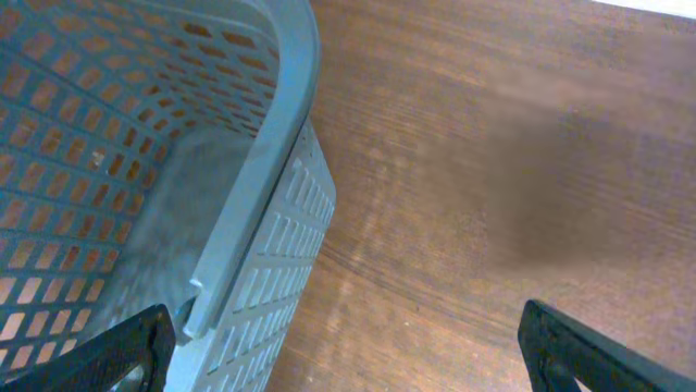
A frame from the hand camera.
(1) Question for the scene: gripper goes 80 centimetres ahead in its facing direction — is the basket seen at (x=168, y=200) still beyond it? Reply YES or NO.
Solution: NO
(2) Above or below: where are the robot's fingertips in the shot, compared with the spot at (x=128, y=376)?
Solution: Above
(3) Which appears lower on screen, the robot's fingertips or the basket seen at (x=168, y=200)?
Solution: The robot's fingertips
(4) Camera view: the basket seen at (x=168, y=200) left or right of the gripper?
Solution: Left
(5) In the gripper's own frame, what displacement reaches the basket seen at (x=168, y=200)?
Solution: Left: 22.6 centimetres / down: 12.5 centimetres / forward: 32.0 centimetres
